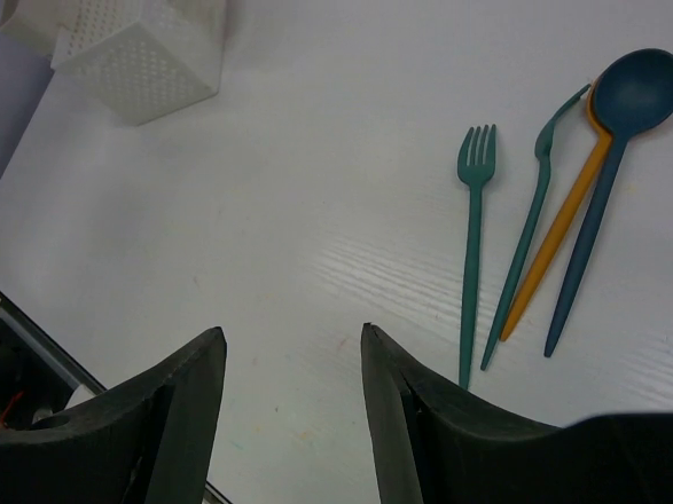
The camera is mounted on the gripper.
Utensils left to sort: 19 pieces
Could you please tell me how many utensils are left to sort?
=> There are 19 pieces left to sort.
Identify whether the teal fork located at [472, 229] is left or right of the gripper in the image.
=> right
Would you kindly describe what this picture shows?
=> Several utensils lie on a pale tabletop in front of a gripper's black fingers, with a perforated container near the top left corner.
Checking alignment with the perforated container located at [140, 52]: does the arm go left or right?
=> left
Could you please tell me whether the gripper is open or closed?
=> The gripper is open.
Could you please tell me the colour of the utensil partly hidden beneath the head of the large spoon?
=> Orange-yellow
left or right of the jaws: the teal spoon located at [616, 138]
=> right
